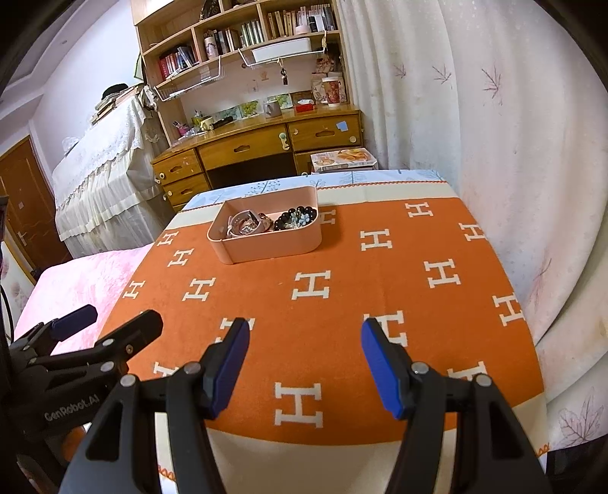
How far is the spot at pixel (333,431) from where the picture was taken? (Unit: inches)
~6.6 inches
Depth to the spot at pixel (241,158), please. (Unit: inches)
~42.3 inches
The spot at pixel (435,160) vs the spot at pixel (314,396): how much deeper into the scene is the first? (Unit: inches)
~11.5 inches
